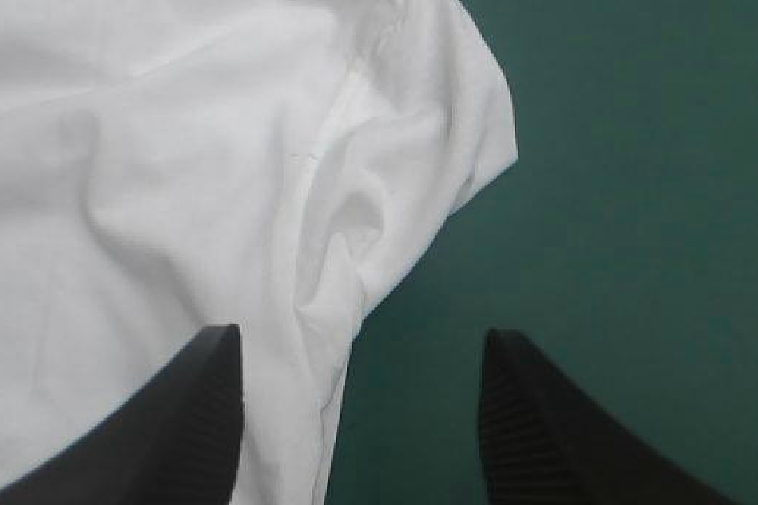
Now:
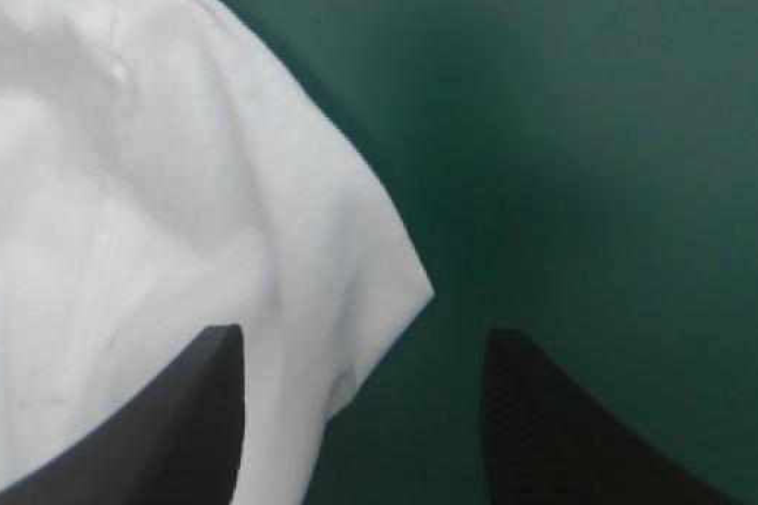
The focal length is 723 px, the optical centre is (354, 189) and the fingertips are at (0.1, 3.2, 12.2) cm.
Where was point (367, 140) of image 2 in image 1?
[504, 67]
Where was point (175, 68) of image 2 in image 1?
[423, 7]
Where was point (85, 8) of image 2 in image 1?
out of view
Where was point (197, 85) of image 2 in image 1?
[429, 19]
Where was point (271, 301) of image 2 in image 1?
[436, 138]
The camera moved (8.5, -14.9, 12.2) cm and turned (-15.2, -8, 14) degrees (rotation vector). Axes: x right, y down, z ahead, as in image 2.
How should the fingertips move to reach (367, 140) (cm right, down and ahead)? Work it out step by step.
Match in image 1: (504, 67)
Lens distortion: small
Without the rotation = (504, 67) rotated by (15.2, 8, -14) degrees = (568, -205)
Parallax in y = -205 − 140 = -345 px
Pixels from centre = -205 − 189 = -394 px
Depth = (focal length × move down − pixels from centre × move ahead) ÷ parallax = (723 × (-14.9) − (-394) × 12.2) ÷ (-345) = (-10772.7 − (-4806.8)) ÷ (-345) = -5965.9 ÷ (-345) = 17.3 cm
Right of the camera = (x − centre x) × depth ÷ focal length = (367 − 354) × 17.3 ÷ 723 = 0.3 cm
Down from the camera = (y − centre y) × depth ÷ focal length = (140 − 189) × 17.3 ÷ 723 = -1.2 cm
Offset = (right, down, depth) − fingertips = (0.3, -1.2, 17.3) − (0.1, 3.2, 12.2) = (0.2, -4.4, 5.1) cm
Would the fingertips close on that exact spot? no
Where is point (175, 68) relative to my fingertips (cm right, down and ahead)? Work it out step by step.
Match in image 1: (423, 7)
Lens distortion: small
Without the rotation = (423, 7) rotated by (15.2, 8, -14) degrees = (462, -249)
Parallax in y = -249 − 68 = -317 px
Pixels from centre = -249 − 189 = -438 px
Depth = (focal length × move down − pixels from centre × move ahead) ÷ parallax = (723 × (-14.9) − (-438) × 12.2) ÷ (-317) = (-10772.7 − (-5343.6)) ÷ (-317) = -5429.1 ÷ (-317) = 17.1 cm
Right of the camera = (x − centre x) × depth ÷ focal length = (175 − 354) × 17.1 ÷ 723 = -4.2 cm
Down from the camera = (y − centre y) × depth ÷ focal length = (68 − 189) × 17.1 ÷ 723 = -2.9 cm
Offset = (right, down, depth) − fingertips = (-4.2, -2.9, 17.1) − (0.1, 3.2, 12.2) = (-4.3, -6.1, 4.9) cm
Would the fingertips close on that exact spot? no
